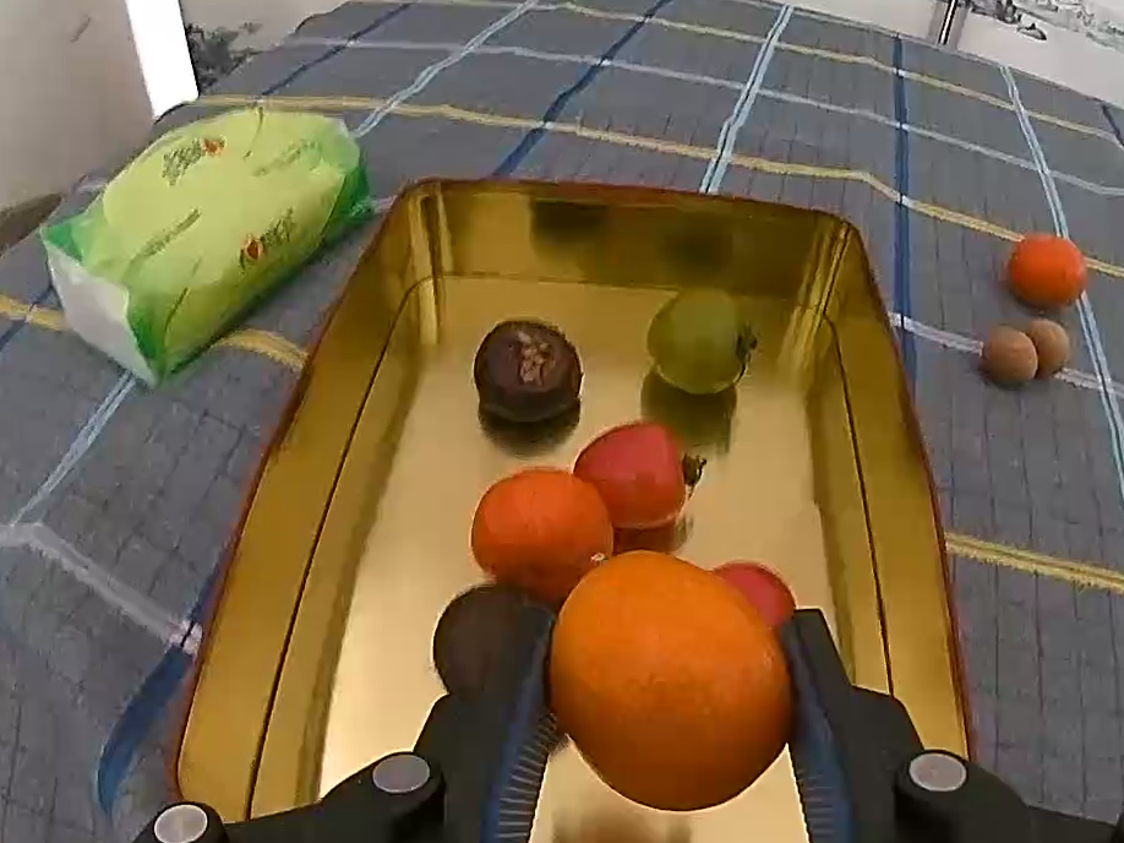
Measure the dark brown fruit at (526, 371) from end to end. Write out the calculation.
Actual size ~ 3.6 cm
Edge pixels: (474, 371), (580, 371)
Apparent size = 580 - 474 = 106 px
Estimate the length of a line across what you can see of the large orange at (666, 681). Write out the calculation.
Actual size ~ 3.1 cm
Edge pixels: (585, 757), (750, 604)
Apparent size = sqrt((750 - 585)**2 + (757 - 604)**2) = 225 px
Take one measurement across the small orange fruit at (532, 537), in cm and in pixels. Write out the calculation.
Actual size ~ 3.5 cm
Edge pixels: (494, 575), (588, 484)
Apparent size = sqrt((588 - 494)**2 + (575 - 484)**2) = 131 px
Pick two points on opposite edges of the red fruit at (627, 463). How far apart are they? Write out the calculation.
Actual size ~ 3.2 cm
Edge pixels: (600, 436), (678, 514)
Apparent size = sqrt((678 - 600)**2 + (514 - 436)**2) = 110 px
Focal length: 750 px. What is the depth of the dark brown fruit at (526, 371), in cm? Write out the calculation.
Depth = focal length * actual size / apparent size = 750 * 3.6 / 106 = 25.5 cm
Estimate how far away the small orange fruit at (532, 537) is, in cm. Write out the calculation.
Depth = focal length * actual size / apparent size = 750 * 3.5 / 131 = 20.0 cm
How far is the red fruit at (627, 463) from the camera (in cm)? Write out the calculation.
Depth = focal length * actual size / apparent size = 750 * 3.2 / 110 = 21.8 cm
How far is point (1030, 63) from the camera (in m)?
0.682
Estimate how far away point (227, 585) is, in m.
0.153
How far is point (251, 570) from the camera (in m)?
0.166
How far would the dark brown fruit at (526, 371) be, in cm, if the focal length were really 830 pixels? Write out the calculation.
Depth = focal length * actual size / apparent size = 830 * 3.6 / 106 = 28.2 cm
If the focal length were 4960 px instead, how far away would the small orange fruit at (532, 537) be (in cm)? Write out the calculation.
Depth = focal length * actual size / apparent size = 4960 * 3.5 / 131 = 132.5 cm
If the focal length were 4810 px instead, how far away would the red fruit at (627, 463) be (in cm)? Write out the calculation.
Depth = focal length * actual size / apparent size = 4810 * 3.2 / 110 = 139.9 cm
